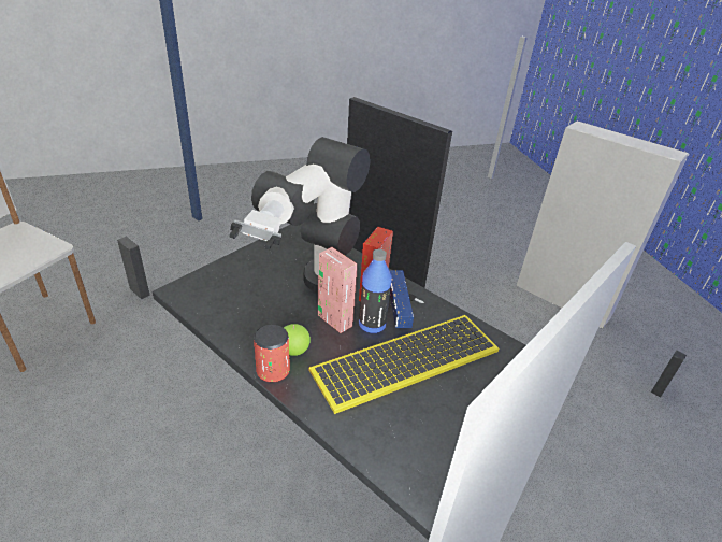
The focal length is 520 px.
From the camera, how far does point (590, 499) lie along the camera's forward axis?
6.587 feet

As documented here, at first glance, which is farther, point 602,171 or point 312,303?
point 602,171

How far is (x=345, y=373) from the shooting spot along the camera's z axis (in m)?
1.148

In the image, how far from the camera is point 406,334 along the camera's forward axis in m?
1.260

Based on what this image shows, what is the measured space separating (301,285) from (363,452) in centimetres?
53.3

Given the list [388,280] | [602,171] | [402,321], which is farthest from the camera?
[602,171]

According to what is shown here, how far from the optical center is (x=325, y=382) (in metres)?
1.120

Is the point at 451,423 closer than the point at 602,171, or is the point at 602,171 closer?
the point at 451,423

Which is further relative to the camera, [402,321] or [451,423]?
[402,321]

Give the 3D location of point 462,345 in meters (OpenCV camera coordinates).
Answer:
(0.239, 0.177, 1.240)

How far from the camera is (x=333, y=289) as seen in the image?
47.84 inches

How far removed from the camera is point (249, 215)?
1.107 m

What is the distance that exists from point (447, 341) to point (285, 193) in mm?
520

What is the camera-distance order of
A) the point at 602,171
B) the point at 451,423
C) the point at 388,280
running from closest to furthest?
the point at 451,423
the point at 388,280
the point at 602,171

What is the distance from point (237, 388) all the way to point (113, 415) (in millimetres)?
525

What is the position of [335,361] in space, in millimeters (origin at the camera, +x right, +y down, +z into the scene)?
(-58, 205, 1170)

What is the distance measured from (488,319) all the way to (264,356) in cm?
192.4

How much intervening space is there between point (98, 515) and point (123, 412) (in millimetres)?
451

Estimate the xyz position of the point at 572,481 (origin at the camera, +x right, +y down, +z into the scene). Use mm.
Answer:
(819, 817, 2063)

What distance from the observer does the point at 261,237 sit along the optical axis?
3.584 feet

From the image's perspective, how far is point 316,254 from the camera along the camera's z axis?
1354 millimetres

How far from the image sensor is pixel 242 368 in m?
1.157

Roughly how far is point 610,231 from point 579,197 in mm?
218
